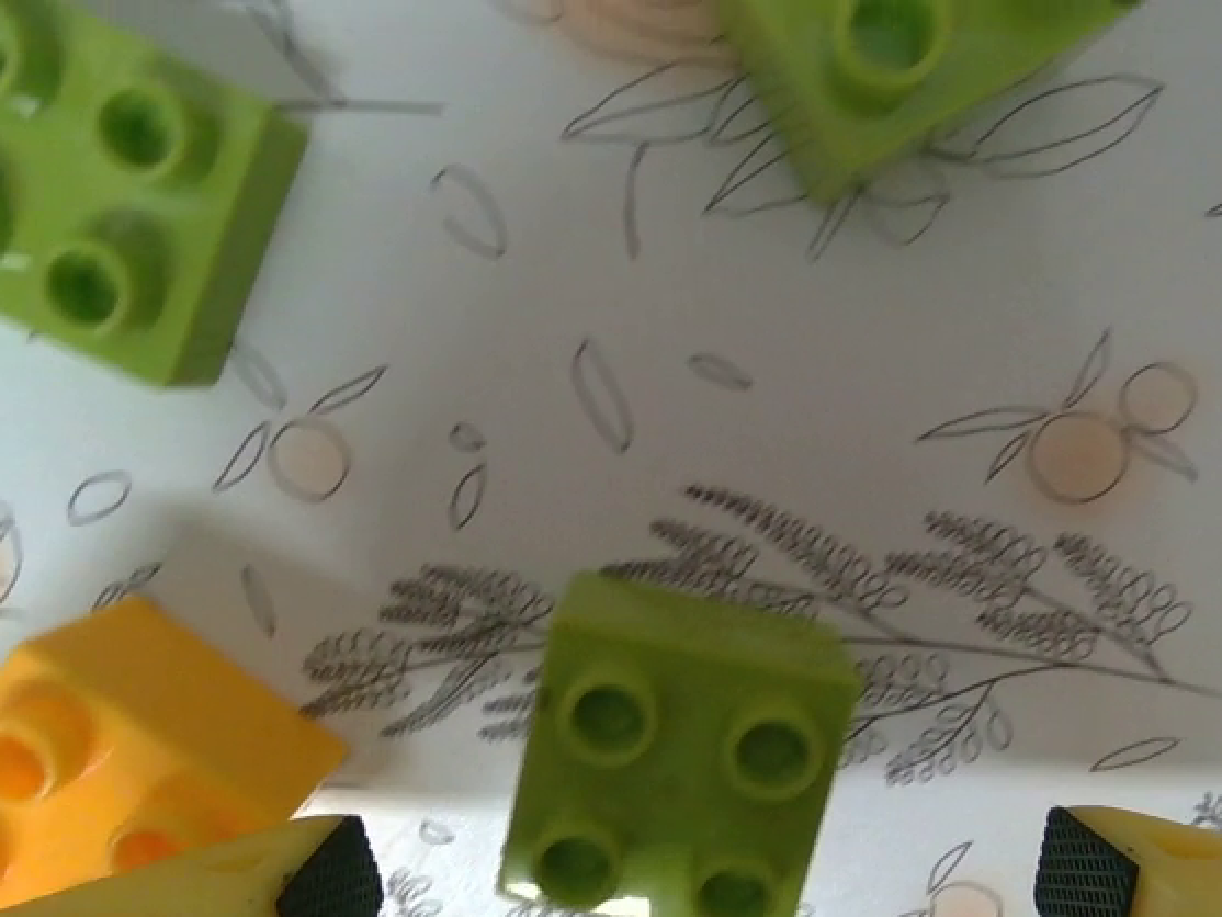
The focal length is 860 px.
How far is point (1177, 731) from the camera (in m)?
0.11
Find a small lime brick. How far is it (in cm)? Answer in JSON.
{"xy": [856, 77], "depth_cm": 7.1}
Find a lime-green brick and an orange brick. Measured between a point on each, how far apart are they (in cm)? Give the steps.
Lime-green brick: at (689, 722), depth ≈ 8.4 cm
Orange brick: at (139, 746), depth ≈ 8.6 cm
Difference across the image ≈ 5.6 cm
Depth difference = 8.6 - 8.4 = 0.2 cm
Distance = sqrt(difference across the image^2 + depth difference^2) = sqrt(5.6^2 + 0.2^2) = 5.6 cm
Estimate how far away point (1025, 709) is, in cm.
10.6
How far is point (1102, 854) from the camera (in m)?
0.08
